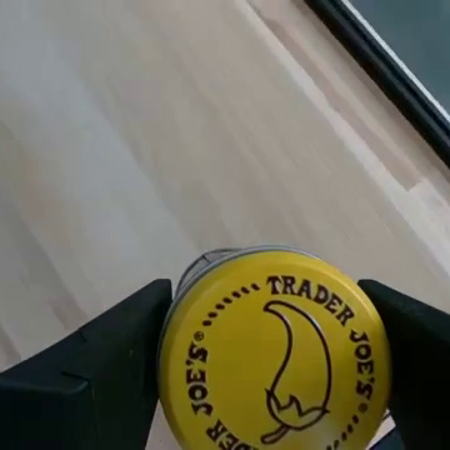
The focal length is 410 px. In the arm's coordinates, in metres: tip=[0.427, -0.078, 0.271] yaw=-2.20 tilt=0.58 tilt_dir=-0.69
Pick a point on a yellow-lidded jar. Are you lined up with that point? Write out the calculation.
Yellow-lidded jar: pixel (274, 350)
Going straight down, the gripper lands at: (268, 295)
Offset right in the image ≈ -0.003 m
Offset up in the image ≈ -0.012 m
Image right, in the arm's axes = (cos(yaw), sin(yaw)) = (cos(-2.20), sin(-2.20)) = (-0.589, -0.808)
Image up, in the arm's axes = (-sin(yaw), cos(yaw)) = (0.808, -0.589)
Move = offset right * image right + offset up * image up = -0.003 * (-0.589, -0.808) + (-0.012) * (0.808, -0.589) = (-0.008, 0.009) m
Target = tip + move = (0.427, -0.078) + (-0.008, 0.009) = (0.419, -0.069) m
Distance to move = sqrt((-0.008)^2 + 0.009^2) = 0.012 m
Lined up (within 0.02 m)? 0.012 < 0.02, so yes
